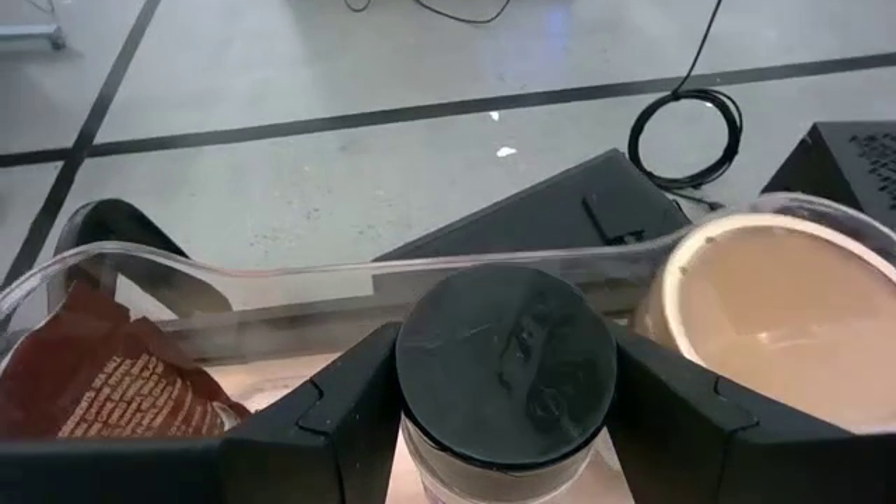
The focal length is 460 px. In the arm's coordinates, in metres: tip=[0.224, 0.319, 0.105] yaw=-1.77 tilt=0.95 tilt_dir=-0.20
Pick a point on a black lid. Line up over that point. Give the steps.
Black lid: pixel (506, 367)
Going straight down, the gripper lands at: (493, 335)
Gap right in the picture ≈ 0.001 m
Gap up in the picture ≈ -0.014 m
Picture right, in the arm's axes = (cos(yaw), sin(yaw)) = (cos(-1.77), sin(-1.77)) = (-0.198, -0.980)
Picture up, in the arm's axes = (-sin(yaw), cos(yaw)) = (0.980, -0.198)
Move = gap right × picture right + gap up × picture up = 0.001 × (-0.198, -0.980) + (-0.014) × (0.980, -0.198) = (-0.014, 0.002) m
Goal = tip + move = (0.224, 0.319) + (-0.014, 0.002) = (0.210, 0.321) m
Length of the move = √((-0.014)² + 0.002²) = 0.014 m
Lined up to begin with (within 0.02 m)? 0.014 < 0.02, so yes
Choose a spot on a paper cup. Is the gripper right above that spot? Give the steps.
Paper cup: pixel (784, 303)
Going straight down, the gripper lands at: (493, 335)
Gap right in the picture ≈ 0.063 m
Gap up in the picture ≈ 0.001 m
Picture right, in the arm's axes = (cos(yaw), sin(yaw)) = (cos(-1.77), sin(-1.77)) = (-0.198, -0.980)
Picture up, in the arm's axes = (-sin(yaw), cos(yaw)) = (0.980, -0.198)
Move = gap right × picture right + gap up × picture up = 0.063 × (-0.198, -0.980) + 0.001 × (0.980, -0.198) = (-0.011, -0.062) m
Goal = tip + move = (0.224, 0.319) + (-0.011, -0.062) = (0.213, 0.257) m
Length of the move = √((-0.011)² + (-0.062)²) = 0.063 m
Lined up (within 0.02 m)? 0.063 ≥ 0.02, so no
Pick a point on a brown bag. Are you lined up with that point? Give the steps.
Brown bag: pixel (97, 378)
Going straight down, the gripper lands at: (493, 335)
Gap right in the picture ≈ -0.092 m
Gap up in the picture ≈ -0.010 m
Picture right, in the arm's axes = (cos(yaw), sin(yaw)) = (cos(-1.77), sin(-1.77)) = (-0.198, -0.980)
Picture up, in the arm's axes = (-sin(yaw), cos(yaw)) = (0.980, -0.198)
Move = gap right × picture right + gap up × picture up = -0.092 × (-0.198, -0.980) + (-0.010) × (0.980, -0.198) = (0.008, 0.092) m
Goal = tip + move = (0.224, 0.319) + (0.008, 0.092) = (0.232, 0.411) m
Length of the move = √(0.008² + 0.092²) = 0.092 m
Lined up (within 0.02 m)? 0.092 ≥ 0.02, so no
